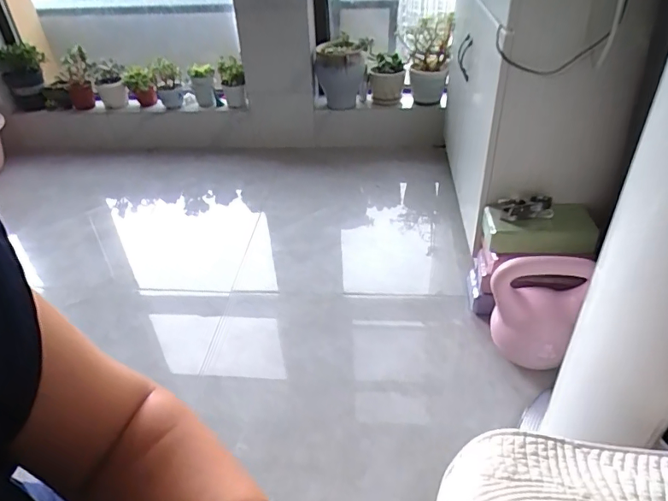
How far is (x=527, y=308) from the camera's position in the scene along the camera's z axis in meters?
1.02

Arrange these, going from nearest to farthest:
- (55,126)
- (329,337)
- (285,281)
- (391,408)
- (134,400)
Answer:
(134,400) < (391,408) < (329,337) < (285,281) < (55,126)

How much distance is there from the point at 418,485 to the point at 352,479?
0.394ft

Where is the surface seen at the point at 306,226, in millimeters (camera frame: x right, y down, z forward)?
(-91, -77, 1618)

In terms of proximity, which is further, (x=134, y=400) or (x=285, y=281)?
(x=285, y=281)

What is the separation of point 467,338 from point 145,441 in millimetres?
933

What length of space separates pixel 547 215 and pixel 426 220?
1056mm

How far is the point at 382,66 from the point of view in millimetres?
1600

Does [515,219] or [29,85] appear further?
[29,85]

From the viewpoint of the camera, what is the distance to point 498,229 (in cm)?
108.9

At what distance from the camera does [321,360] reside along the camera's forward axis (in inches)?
43.54

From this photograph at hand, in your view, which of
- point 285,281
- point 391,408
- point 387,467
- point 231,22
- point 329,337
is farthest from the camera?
point 231,22

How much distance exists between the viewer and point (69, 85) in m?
1.73

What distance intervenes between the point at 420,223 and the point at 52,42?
1.55 meters

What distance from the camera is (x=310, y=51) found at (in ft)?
5.07

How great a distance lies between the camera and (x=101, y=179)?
1.80 m

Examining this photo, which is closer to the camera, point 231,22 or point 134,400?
point 134,400

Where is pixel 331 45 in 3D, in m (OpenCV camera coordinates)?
(-0.007, -0.632, 1.518)

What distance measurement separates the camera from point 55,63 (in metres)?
1.71

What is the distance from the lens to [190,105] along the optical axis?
1.74 metres

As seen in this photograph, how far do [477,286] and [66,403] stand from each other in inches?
41.08

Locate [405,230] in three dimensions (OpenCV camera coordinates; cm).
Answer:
(32.4, -9.1, 223.5)

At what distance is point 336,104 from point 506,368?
1052 millimetres
